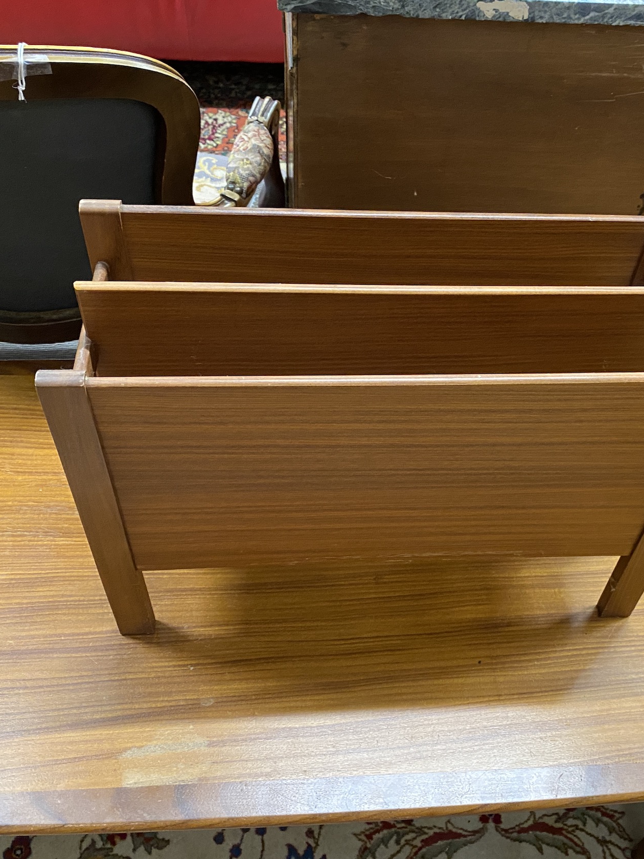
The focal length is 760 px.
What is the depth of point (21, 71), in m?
0.702
